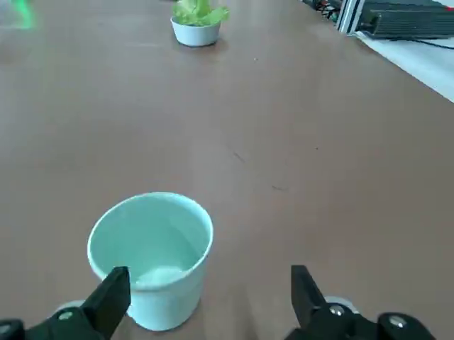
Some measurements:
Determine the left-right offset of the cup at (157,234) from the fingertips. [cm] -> left 4.8cm
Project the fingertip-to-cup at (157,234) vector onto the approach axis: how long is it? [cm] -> around 6.1cm
